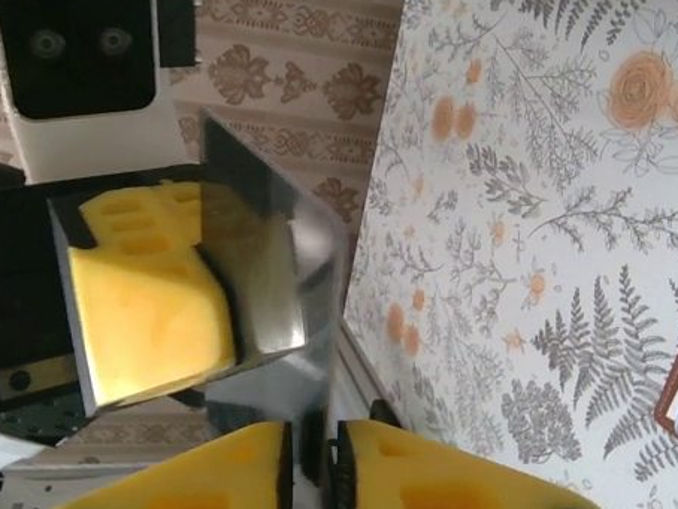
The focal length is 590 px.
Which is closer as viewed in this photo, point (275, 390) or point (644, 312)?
point (275, 390)

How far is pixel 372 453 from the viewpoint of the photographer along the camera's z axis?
7.8cm

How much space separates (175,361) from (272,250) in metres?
0.039

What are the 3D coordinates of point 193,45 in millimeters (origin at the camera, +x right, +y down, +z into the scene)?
(-45, -65, 175)

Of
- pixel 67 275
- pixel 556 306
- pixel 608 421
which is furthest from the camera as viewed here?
pixel 556 306

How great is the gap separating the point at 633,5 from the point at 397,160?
307 mm

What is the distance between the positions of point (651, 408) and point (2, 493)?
43.8 centimetres

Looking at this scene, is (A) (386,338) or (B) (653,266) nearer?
(B) (653,266)

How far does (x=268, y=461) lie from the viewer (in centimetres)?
7.6

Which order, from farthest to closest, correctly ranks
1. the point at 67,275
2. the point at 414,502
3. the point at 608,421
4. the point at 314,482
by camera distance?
the point at 608,421 > the point at 67,275 > the point at 314,482 > the point at 414,502

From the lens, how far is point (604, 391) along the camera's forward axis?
322 mm

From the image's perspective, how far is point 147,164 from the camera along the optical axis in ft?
0.587

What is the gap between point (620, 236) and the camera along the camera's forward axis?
1.038 feet

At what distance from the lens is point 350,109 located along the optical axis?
705mm

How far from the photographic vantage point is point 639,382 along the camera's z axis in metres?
0.300

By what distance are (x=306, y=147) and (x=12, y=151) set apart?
33.2cm

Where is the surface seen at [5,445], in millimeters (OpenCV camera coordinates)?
(-175, 100, 300)

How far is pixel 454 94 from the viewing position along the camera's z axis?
0.494 m

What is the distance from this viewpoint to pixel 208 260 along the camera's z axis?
117 mm

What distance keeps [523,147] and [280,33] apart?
364 mm

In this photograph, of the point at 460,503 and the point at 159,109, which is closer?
the point at 460,503

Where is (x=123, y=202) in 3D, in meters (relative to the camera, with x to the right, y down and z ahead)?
(-0.054, -0.013, 0.144)
